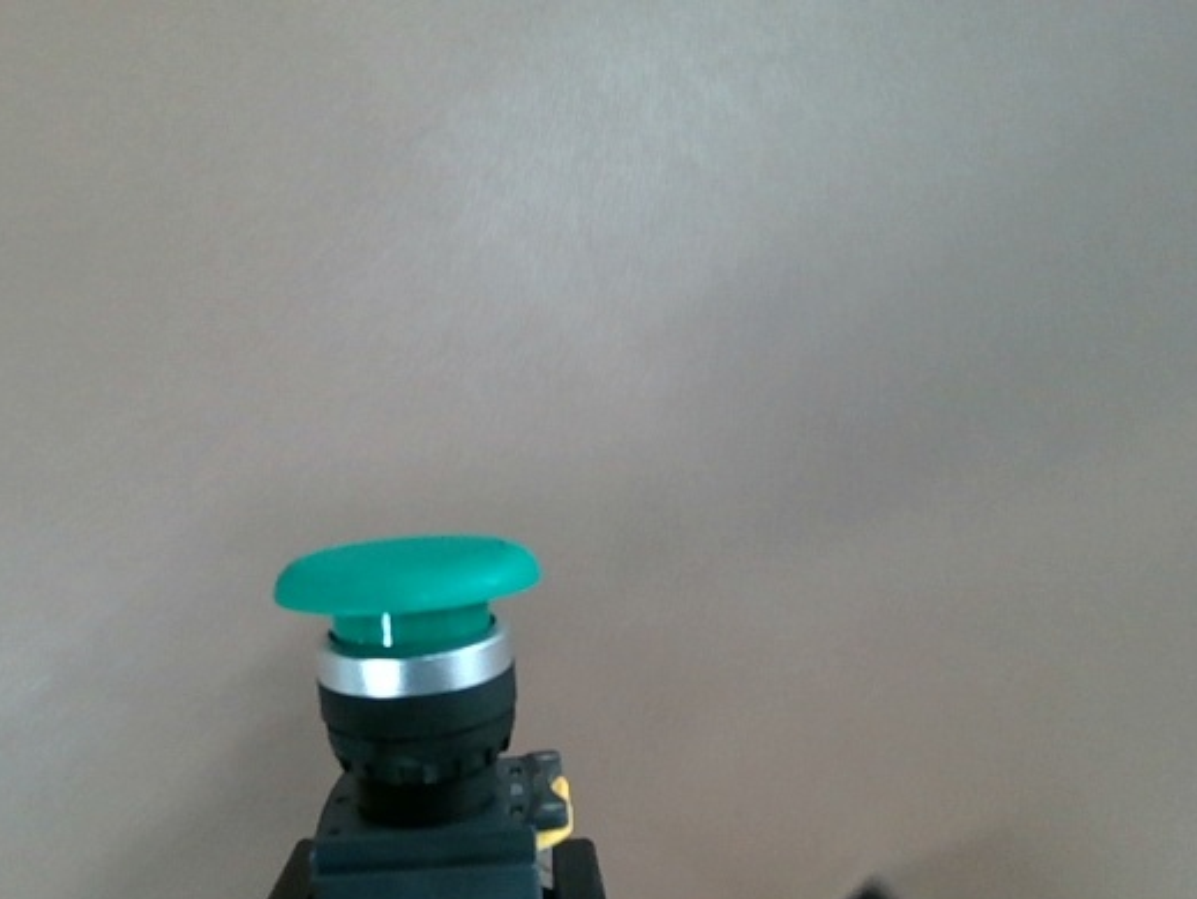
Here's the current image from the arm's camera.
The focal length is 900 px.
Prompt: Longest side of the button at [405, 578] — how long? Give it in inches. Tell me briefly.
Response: 1.4 inches end to end.

